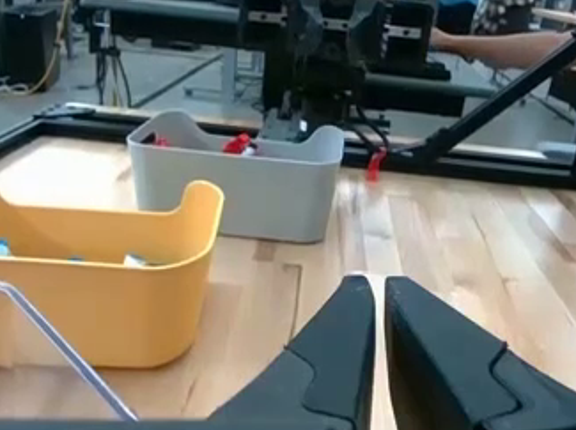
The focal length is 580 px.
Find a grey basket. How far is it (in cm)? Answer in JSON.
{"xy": [277, 184], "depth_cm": 50.5}
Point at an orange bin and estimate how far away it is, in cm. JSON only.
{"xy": [123, 310], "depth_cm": 31.9}
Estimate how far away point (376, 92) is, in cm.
109.4
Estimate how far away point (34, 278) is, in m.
0.304
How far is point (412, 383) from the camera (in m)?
0.082
